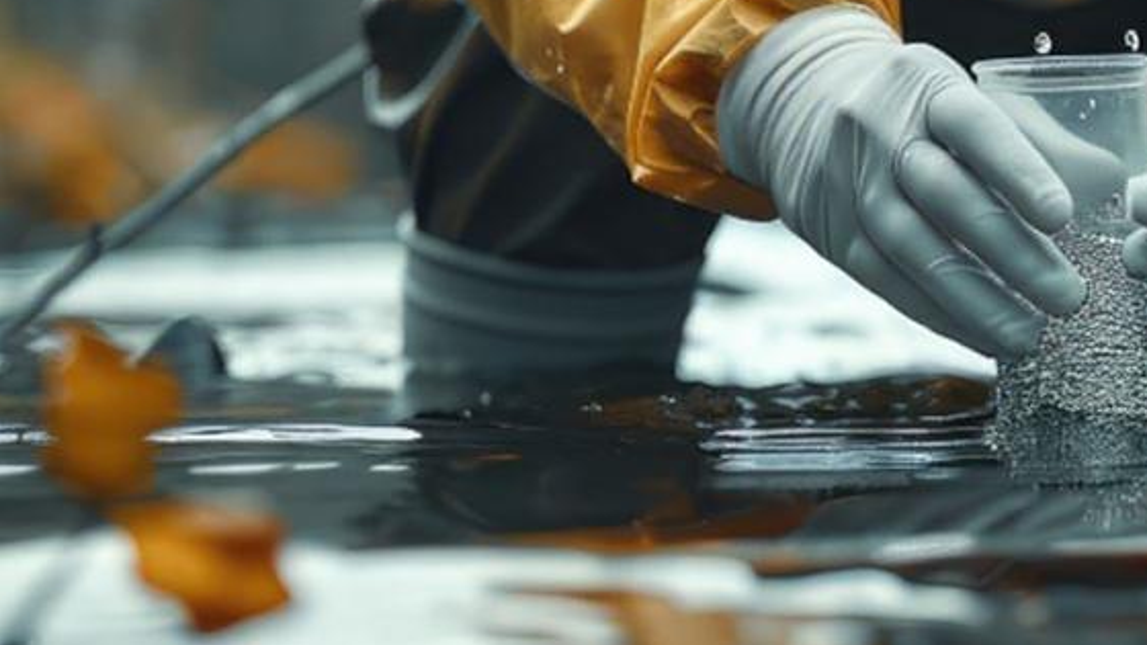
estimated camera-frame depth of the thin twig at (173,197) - 2.0 m
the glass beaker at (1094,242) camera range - 1.5 m
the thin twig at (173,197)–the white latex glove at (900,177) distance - 0.6 m
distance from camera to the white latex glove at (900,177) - 1.5 m
